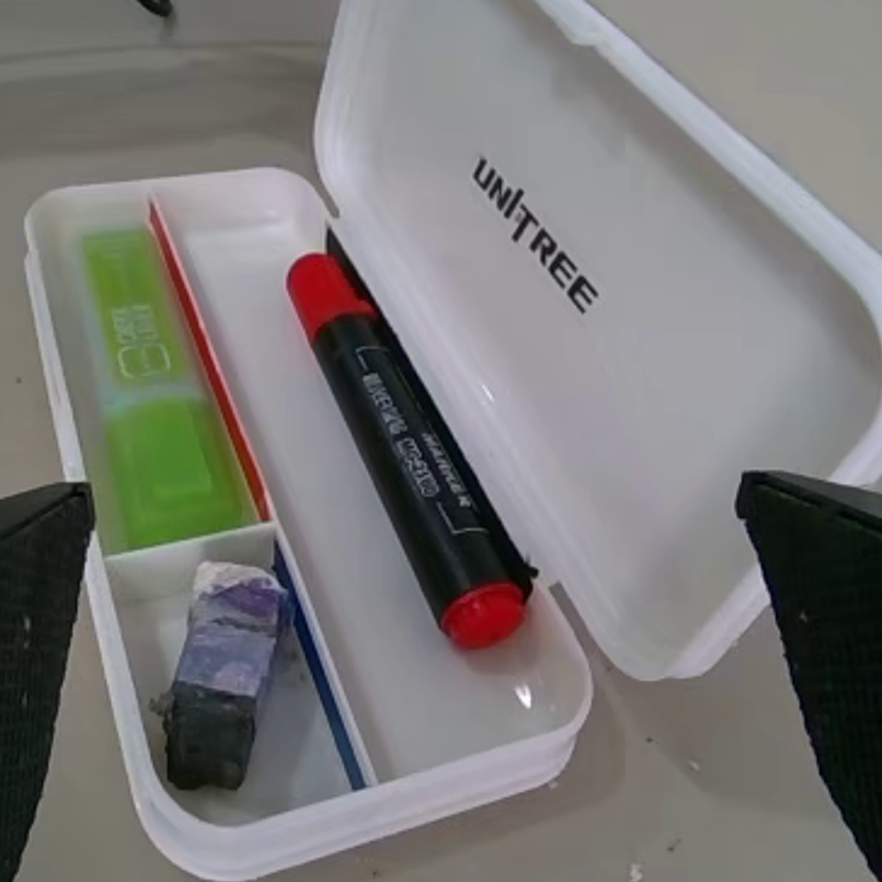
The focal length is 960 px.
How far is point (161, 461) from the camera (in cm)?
21.3
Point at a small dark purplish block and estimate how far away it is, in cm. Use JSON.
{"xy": [221, 667], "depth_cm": 17.9}
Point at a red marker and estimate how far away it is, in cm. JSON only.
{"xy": [401, 444], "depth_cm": 21.9}
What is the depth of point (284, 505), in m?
0.226
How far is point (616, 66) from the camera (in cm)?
16.7
